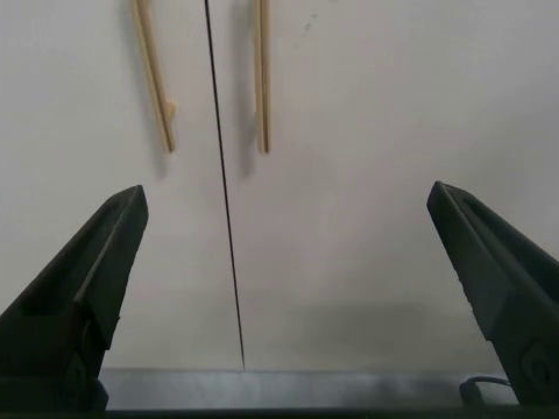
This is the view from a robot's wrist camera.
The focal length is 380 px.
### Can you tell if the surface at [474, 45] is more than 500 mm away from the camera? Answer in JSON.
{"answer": false}

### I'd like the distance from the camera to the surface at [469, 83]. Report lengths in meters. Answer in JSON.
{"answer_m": 0.302}

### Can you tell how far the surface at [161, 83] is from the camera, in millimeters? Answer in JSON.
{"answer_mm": 276}

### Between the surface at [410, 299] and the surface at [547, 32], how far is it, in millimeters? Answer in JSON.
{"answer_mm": 342}

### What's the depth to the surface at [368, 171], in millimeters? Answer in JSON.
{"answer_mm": 357}

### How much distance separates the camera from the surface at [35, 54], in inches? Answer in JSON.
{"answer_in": 10.4}

